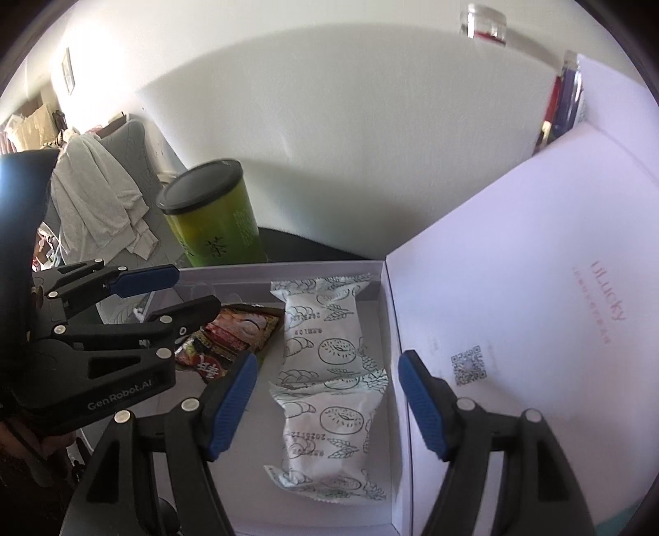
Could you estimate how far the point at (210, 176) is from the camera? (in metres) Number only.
0.197
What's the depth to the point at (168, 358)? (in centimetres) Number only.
9.2
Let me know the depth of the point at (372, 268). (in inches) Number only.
8.5
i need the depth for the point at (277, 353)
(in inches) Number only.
8.7
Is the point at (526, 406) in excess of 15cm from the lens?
no
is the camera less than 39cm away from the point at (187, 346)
yes
